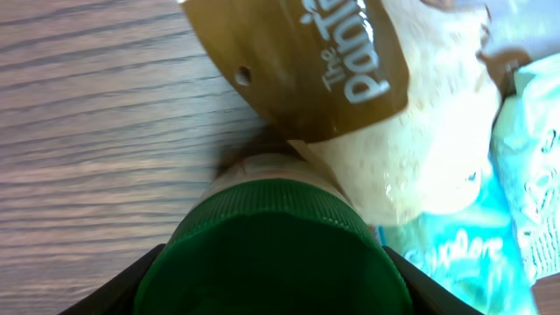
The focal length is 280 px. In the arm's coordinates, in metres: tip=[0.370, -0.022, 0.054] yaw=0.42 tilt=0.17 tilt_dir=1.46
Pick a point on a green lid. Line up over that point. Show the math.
Green lid: at (273, 252)
Going straight down, the gripper lands at: (268, 190)
Gap right in the image ≈ -0.003 m
Gap up in the image ≈ 0.022 m (as if seen from straight overhead; perspective puts the point's pixel below the landing spot)
Image right, in the arm's axes = (cos(yaw), sin(yaw)) = (cos(0.42), sin(0.42)) = (0.913, 0.408)
Image up, in the arm's axes = (-sin(yaw), cos(yaw)) = (-0.408, 0.913)
Move = gap right * image right + gap up * image up = -0.003 * (0.913, 0.408) + 0.022 * (-0.408, 0.913) = (-0.012, 0.019) m
Target = tip + move = (0.370, -0.022) + (-0.012, 0.019) = (0.358, -0.003) m
Length of the move = sqrt((-0.012)^2 + 0.019^2) = 0.022 m
Already lined up (within 0.02 m)? 0.022 >= 0.02, so no
